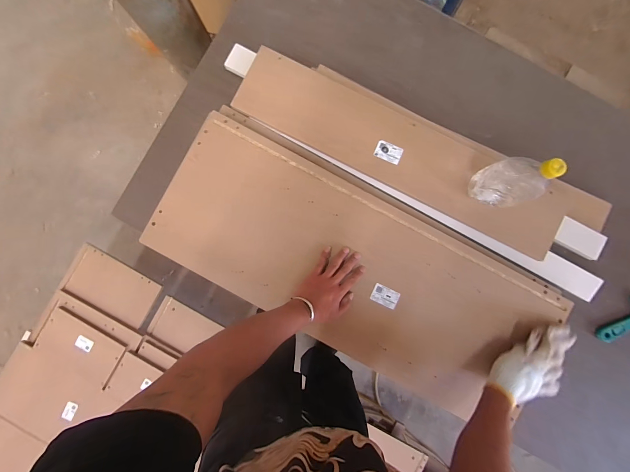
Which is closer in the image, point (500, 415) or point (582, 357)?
point (500, 415)

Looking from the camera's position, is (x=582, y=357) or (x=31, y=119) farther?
(x=31, y=119)

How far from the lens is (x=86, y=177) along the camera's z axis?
1302 mm

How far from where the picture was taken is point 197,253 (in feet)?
2.076

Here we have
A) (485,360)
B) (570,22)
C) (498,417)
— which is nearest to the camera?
(498,417)

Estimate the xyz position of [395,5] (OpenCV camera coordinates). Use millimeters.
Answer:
(195, -556, 677)

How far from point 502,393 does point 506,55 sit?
0.746 m

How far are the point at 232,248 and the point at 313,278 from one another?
199 millimetres

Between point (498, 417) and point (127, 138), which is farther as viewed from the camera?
point (127, 138)

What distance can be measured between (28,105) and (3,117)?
0.113 meters

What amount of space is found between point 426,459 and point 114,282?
1.350m

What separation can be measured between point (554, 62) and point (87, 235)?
2.272m

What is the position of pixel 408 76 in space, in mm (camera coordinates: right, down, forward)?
(235, -401, 707)

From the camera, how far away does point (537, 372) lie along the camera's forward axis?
56.3cm

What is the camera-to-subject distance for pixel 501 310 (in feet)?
2.066

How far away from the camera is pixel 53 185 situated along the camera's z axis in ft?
4.172

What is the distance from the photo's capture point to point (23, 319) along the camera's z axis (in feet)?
4.096

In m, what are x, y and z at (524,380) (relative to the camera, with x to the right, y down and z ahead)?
(0.412, 0.285, 0.554)

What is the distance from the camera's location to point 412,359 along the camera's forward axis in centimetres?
63.6

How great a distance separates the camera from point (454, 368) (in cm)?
62.6

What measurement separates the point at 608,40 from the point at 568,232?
1202 millimetres

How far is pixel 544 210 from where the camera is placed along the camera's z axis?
0.619m

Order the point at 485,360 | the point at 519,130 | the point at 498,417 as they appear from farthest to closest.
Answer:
the point at 519,130 → the point at 485,360 → the point at 498,417
